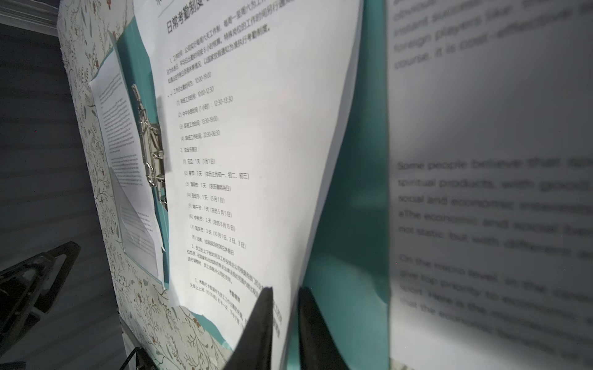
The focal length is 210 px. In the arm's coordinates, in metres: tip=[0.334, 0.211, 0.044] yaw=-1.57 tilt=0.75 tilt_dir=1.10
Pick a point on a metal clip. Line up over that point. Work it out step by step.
Metal clip: at (153, 156)
Where the gripper would land: (317, 268)
Offset right in the image ≈ -0.174 m
Offset up in the image ≈ 0.055 m
Image right, in the arm's axes = (cos(yaw), sin(yaw)) = (cos(-1.57), sin(-1.57)) = (0.001, -1.000)
Image up, in the arm's axes = (-sin(yaw), cos(yaw)) = (1.000, 0.001)
Move = offset right · image right + offset up · image up = -0.174 · (0.001, -1.000) + 0.055 · (1.000, 0.001) = (0.055, 0.174) m
Target = tip + move = (0.334, 0.211) + (0.055, 0.174) = (0.389, 0.385) m
Length of the move = √(0.055² + 0.174²) = 0.182 m
Lined up before moving (within 0.02 m)? 0.182 ≥ 0.02, so no
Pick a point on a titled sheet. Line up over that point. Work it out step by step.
Titled sheet: at (491, 76)
Where the gripper would land: (317, 268)
Offset right in the image ≈ 0.061 m
Offset up in the image ≈ 0.084 m
Image right, in the arm's axes = (cos(yaw), sin(yaw)) = (cos(-1.57), sin(-1.57)) = (0.001, -1.000)
Image up, in the arm's axes = (-sin(yaw), cos(yaw)) = (1.000, 0.001)
Move = offset right · image right + offset up · image up = 0.061 · (0.001, -1.000) + 0.084 · (1.000, 0.001) = (0.084, -0.061) m
Target = tip + move = (0.334, 0.211) + (0.084, -0.061) = (0.418, 0.150) m
Length of the move = √(0.084² + (-0.061)²) = 0.104 m
Lined up before moving (within 0.02 m)? 0.104 ≥ 0.02, so no
